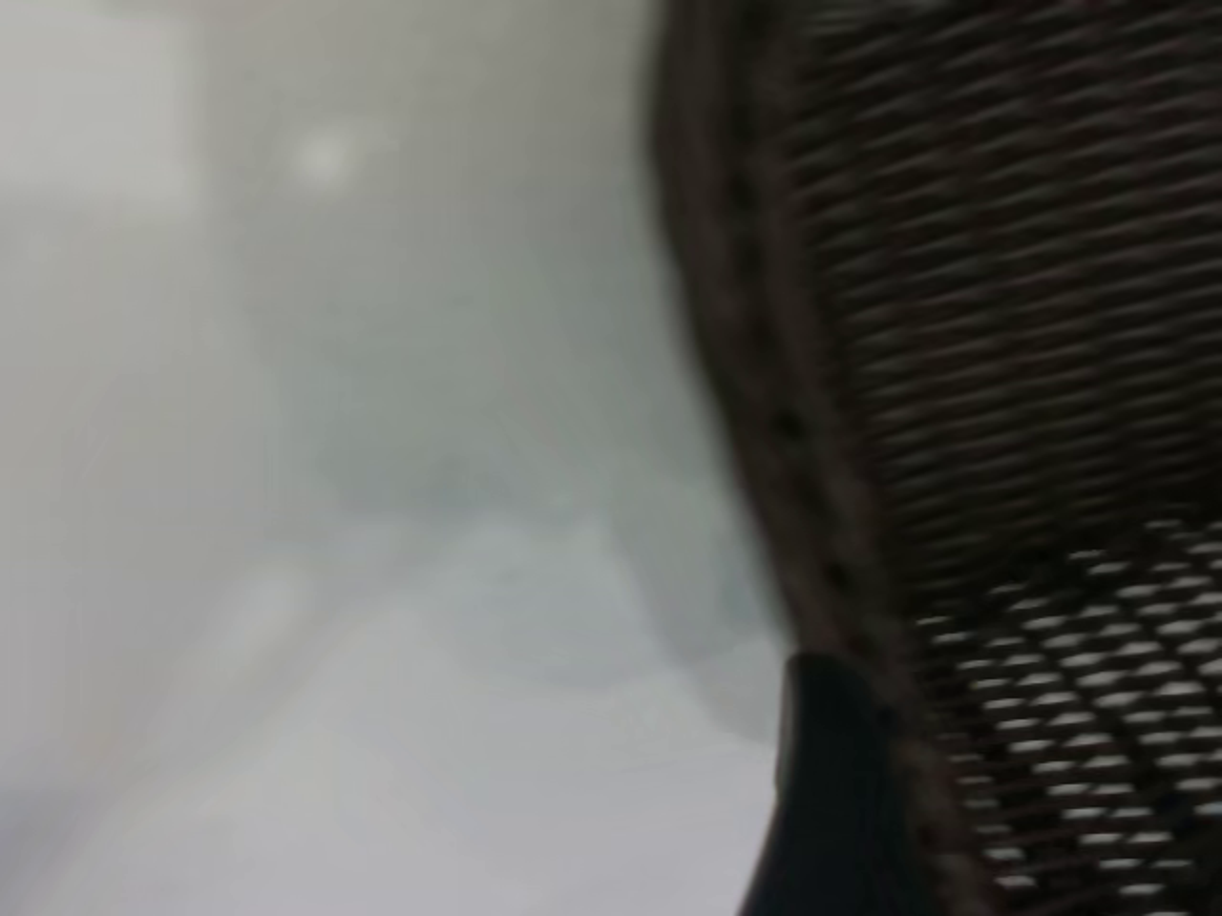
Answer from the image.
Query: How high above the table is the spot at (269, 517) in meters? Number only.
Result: 0.000
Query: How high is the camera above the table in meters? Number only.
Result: 0.239
